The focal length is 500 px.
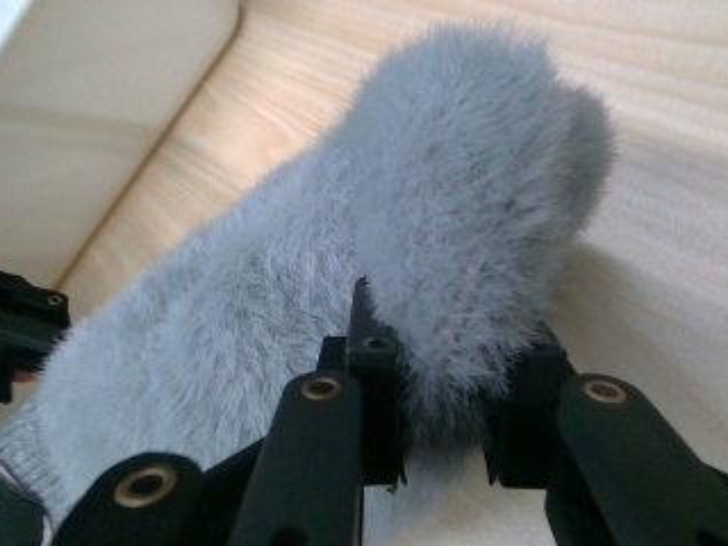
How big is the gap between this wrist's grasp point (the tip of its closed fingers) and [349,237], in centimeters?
2.4

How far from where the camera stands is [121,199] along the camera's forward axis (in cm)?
32.4

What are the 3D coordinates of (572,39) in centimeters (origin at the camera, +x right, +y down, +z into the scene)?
(7.9, -8.8, 18.3)

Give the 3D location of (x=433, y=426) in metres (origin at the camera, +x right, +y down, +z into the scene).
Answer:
(0.012, 0.026, 0.084)

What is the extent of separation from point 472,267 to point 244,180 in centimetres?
20.4

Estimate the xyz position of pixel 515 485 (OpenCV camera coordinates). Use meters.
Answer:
(0.025, 0.034, 0.079)

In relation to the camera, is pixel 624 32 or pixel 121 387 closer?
pixel 121 387

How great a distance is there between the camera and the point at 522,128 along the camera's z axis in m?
0.08

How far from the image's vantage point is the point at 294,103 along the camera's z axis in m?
0.26

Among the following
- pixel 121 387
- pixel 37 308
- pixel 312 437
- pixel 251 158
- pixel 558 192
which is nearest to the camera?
pixel 312 437

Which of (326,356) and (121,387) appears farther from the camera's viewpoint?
(121,387)

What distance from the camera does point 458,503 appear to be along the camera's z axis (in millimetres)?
151

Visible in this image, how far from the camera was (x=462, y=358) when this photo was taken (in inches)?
3.14

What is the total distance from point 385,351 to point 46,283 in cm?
31.1

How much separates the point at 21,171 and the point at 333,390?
0.27m

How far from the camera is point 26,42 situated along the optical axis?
0.24 metres

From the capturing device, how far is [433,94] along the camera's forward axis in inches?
3.56

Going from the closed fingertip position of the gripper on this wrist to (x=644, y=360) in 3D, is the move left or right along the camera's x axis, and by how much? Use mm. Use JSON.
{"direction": "right", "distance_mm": 67}

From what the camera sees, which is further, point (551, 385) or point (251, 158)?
point (251, 158)

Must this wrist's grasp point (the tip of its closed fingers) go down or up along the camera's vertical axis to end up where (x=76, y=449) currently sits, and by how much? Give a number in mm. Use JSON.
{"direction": "down", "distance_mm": 40}

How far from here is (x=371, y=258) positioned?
0.316ft

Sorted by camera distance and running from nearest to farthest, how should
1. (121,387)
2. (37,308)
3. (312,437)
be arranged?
(312,437) → (121,387) → (37,308)

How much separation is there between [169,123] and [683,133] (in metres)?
0.28

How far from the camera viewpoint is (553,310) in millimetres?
155

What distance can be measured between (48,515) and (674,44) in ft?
0.81

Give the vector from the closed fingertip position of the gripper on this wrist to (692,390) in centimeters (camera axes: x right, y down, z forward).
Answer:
(7.5, 2.3, 1.7)
